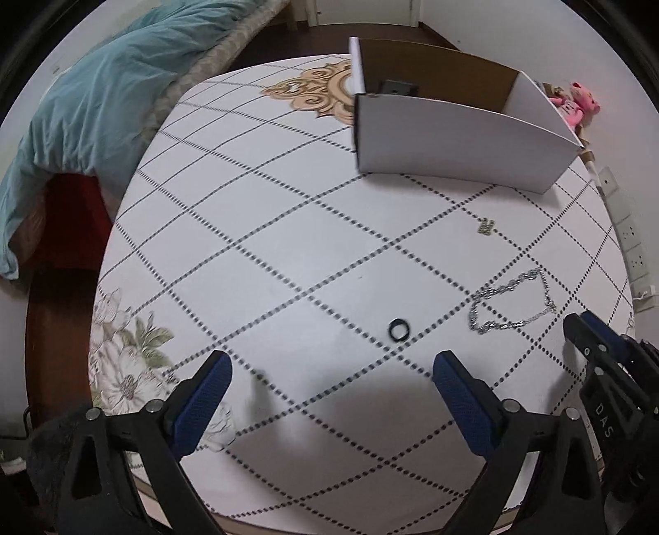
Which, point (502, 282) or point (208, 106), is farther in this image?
point (208, 106)

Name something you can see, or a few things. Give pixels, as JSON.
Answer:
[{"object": "teal duvet", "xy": [82, 111]}]

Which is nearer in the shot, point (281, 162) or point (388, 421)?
point (388, 421)

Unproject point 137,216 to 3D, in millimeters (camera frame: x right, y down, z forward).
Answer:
(-188, -61, 186)

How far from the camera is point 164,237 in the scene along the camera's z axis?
0.175 meters

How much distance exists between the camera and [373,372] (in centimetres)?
13.5

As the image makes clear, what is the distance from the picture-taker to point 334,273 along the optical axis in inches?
6.09

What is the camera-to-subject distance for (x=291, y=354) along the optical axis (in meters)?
0.141

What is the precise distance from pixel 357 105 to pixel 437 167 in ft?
0.258

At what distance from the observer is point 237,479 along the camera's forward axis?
117mm

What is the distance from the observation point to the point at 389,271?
0.501 feet

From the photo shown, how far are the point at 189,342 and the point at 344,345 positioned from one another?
0.104m

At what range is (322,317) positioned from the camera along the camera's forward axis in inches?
5.79

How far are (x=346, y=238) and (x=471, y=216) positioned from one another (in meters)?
0.095

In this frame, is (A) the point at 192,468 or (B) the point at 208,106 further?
(B) the point at 208,106

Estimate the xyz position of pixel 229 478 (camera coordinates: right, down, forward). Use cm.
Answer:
(-6.7, 13.0, 11.7)

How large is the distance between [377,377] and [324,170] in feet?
0.489

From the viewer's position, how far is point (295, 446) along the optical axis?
124mm
